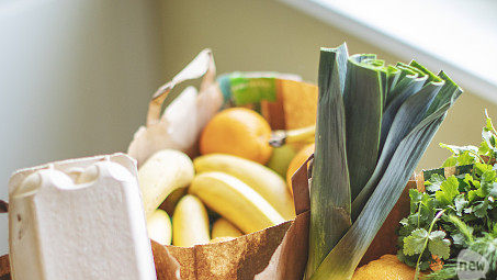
[INFO] measured depth of the surface at (189, 209): 1086mm
[INFO] camera depth of the bunch of bananas at (210, 194): 1093mm
[INFO] farther object (the surface at (112, 247) | the surface at (200, 187)): The surface at (200, 187)
[INFO] d(the green leek at (365, 152), the bunch of bananas at (210, 194)): 204mm
[INFO] the green leek at (365, 152) distance from viewpoint: 938mm
[INFO] the surface at (406, 262) z-depth: 938mm
